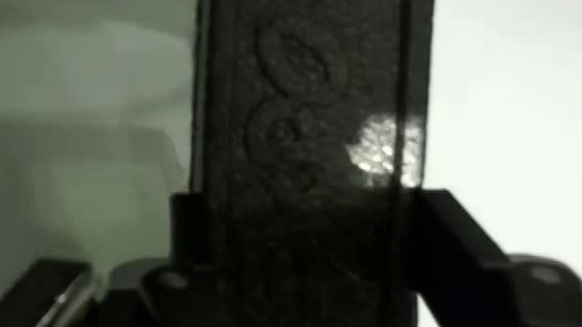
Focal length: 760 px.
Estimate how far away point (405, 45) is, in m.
0.167
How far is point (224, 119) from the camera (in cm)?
16.4
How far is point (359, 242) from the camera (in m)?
0.164
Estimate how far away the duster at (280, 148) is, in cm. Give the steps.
Real size ≈ 5.1 cm
Edges: (191, 144), (425, 157)
Apparent size = sqrt((425 - 191)^2 + (157 - 144)^2) = 234 px
Depth = focal length * real size / apparent size = 760 * 5.1 / 234 = 16.6 cm
